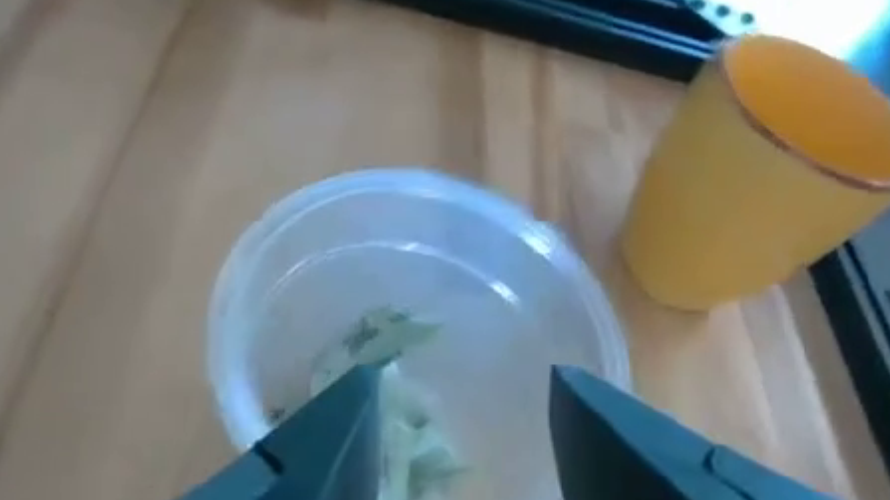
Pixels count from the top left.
Prompt: Along the gripper's pointing direction, would the orange plastic cup lie beyond a 7 centimetres advance?
Response: yes

Prompt: the move, not forward, that aims the claw at the orange plastic cup, in cm? Write numbers in words.
Response: right by eleven centimetres; up by two centimetres

